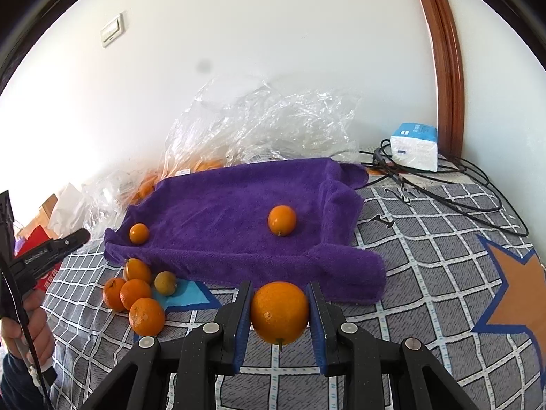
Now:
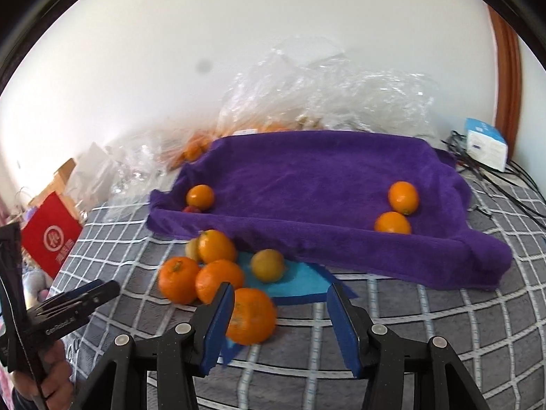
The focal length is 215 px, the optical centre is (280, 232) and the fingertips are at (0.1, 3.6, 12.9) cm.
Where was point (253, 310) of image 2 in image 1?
[144, 311]
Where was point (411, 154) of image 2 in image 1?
[316, 174]
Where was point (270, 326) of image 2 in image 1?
[159, 325]
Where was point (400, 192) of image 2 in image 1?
[275, 216]
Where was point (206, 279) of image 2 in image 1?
[124, 293]
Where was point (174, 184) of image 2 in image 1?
[122, 223]
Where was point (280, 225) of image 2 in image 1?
[170, 254]
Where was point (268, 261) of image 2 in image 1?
[163, 279]
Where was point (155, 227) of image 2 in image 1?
[109, 257]
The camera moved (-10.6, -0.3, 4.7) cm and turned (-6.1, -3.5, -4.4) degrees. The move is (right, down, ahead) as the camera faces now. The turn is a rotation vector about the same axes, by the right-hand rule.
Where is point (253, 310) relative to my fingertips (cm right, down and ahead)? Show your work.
Same point in image 1: (144, 311)
Lens distortion: too large to triangulate
Estimated depth ≈ 13.1 cm
Right of the camera ≈ -1.7 cm
Down from the camera ≈ 5.0 cm
From the fingertips = (right, down, depth) - fingertips = (-1.7, 5.0, 13.1) - (0.1, 3.6, 12.9) = (-1.8, 1.4, 0.2) cm
Between the fingers? maybe
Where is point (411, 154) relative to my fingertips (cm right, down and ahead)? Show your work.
Same point in image 1: (316, 174)
Lens distortion: too large to triangulate
Estimated depth ≈ 24.8 cm
Right of the camera ≈ 18.5 cm
Down from the camera ≈ -11.0 cm
From the fingertips = (right, down, depth) - fingertips = (18.5, -11.0, 24.8) - (0.1, 3.6, 12.9) = (18.4, -14.6, 11.9) cm
Between the fingers? no
